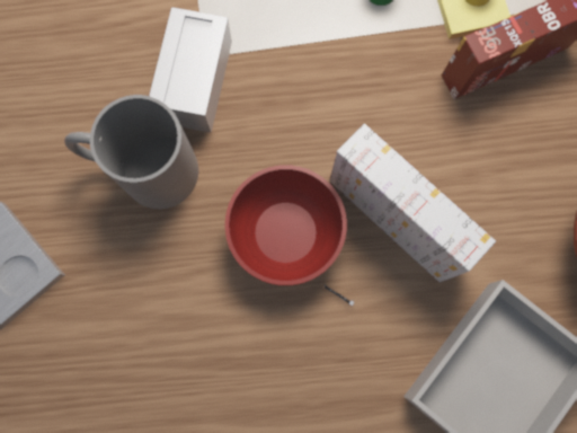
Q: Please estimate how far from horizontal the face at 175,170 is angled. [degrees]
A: 90 degrees.
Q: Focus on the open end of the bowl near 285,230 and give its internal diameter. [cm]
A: 10.4 centimeters.
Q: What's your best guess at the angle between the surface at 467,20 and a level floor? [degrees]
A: 0 degrees.
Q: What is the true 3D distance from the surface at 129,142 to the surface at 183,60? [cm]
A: 9.6 centimeters.
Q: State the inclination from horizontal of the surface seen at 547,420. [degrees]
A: 89 degrees.
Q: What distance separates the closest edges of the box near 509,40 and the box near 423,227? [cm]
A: 11.9 centimeters.
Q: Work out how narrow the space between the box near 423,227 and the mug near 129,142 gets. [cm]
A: 13.2 centimeters.
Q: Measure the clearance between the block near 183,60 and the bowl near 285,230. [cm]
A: 7.4 centimeters.
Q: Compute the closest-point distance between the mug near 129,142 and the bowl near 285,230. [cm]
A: 4.7 centimeters.
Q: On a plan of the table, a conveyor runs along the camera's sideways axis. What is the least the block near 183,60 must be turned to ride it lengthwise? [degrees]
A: 79 degrees.
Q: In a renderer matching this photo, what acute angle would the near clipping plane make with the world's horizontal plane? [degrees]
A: 11 degrees.
